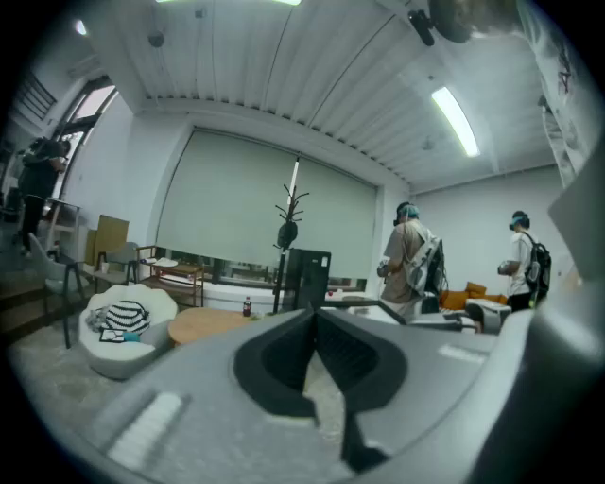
What is the depth value of the point at <200, 226> in m?
1.54
Say which is more distant from the camera: the point at <216, 295> or the point at <237, 256>.
point at <237, 256>
Who's closer to the camera, the point at <214, 241> or the point at <263, 190>?
point at <214, 241>
What's the z-distance of the point at <357, 221> from the camera in m?
2.43
If I'm looking through this camera, how far away is the point at <208, 306> in m?
1.39
What's the as-the-crow-flies distance from the point at <200, 226> to the point at <208, 306> in m?
0.98
